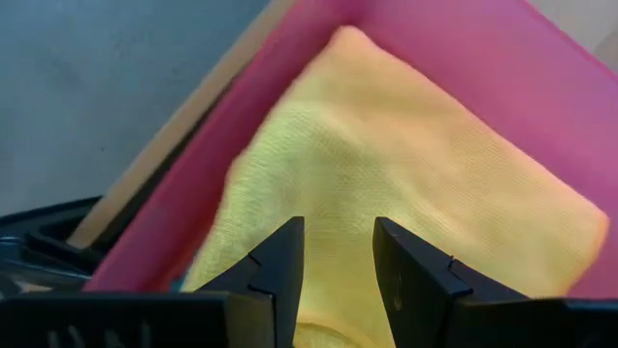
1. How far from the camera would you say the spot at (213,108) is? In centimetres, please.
Maybe 16.5 cm.
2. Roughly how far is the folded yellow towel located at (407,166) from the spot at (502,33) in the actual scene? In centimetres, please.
About 8.8 cm.
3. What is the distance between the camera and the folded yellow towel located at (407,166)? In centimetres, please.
Its depth is about 13.8 cm.
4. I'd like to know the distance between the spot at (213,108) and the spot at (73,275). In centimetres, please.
They're about 10.3 cm apart.
